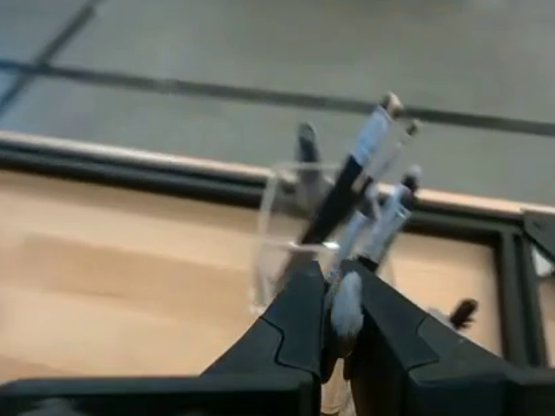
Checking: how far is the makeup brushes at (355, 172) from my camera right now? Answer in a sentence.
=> From where the picture was taken, the makeup brushes at (355, 172) are about 24.4 cm away.
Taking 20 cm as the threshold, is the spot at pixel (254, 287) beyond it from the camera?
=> yes
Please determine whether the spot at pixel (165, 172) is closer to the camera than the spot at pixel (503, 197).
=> yes
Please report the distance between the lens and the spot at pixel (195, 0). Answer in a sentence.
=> The scene depth at the spot at pixel (195, 0) is 214.0 cm.
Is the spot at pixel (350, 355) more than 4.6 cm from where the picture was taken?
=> yes
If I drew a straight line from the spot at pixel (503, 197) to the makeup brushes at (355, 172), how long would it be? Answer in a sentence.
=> distance from the spot at pixel (503, 197) to the makeup brushes at (355, 172) is roughly 131.8 cm
